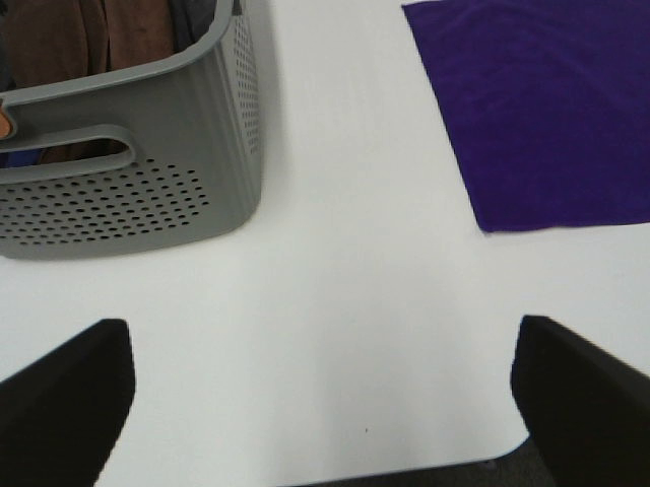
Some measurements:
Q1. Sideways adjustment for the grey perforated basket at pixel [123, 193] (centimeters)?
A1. 13.3 centimetres to the left

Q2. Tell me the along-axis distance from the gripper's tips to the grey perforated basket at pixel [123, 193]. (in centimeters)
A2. 22.9 centimetres

